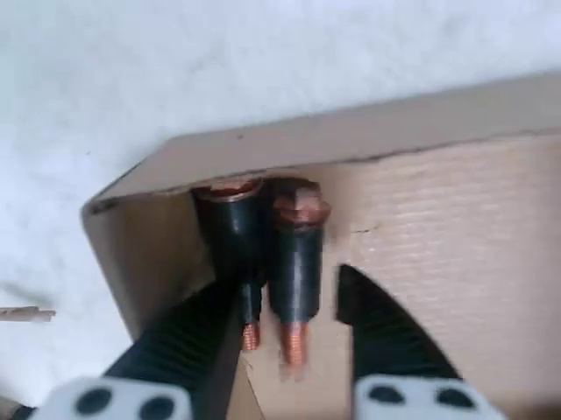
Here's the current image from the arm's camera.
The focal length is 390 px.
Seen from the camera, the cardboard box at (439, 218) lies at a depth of 133 millimetres.
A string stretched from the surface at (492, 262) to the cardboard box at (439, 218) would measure 27 millimetres.
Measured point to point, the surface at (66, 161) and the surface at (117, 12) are 52 millimetres apart.
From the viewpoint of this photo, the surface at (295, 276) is 116 millimetres away.
